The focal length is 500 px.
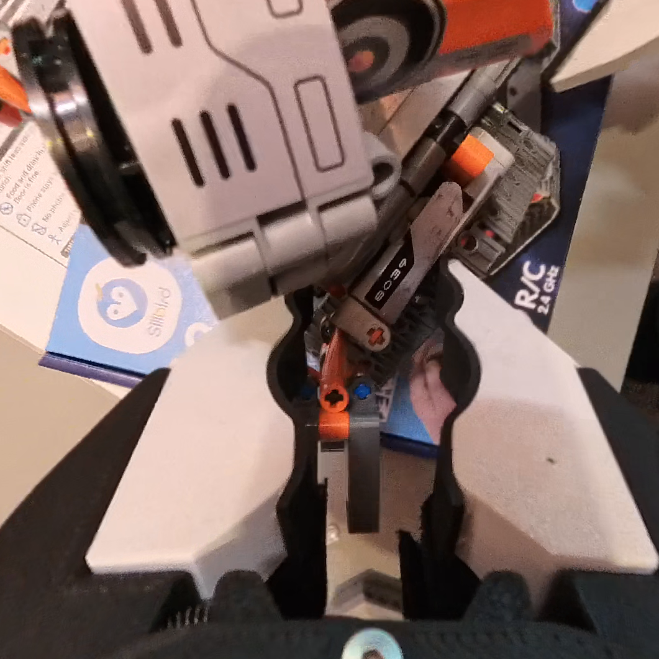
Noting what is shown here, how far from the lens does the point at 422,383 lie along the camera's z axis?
0.232 meters

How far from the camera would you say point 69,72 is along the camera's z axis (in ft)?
0.179

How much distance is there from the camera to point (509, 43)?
2.67 inches

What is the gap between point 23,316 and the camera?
294 mm

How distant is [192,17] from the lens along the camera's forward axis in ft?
0.161

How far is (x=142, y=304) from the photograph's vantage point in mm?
235

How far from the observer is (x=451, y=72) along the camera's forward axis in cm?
7.1

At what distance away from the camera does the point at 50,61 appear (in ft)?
0.181

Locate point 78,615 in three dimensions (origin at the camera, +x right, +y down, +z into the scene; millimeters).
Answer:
(-28, 32, 61)

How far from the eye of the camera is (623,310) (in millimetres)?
286
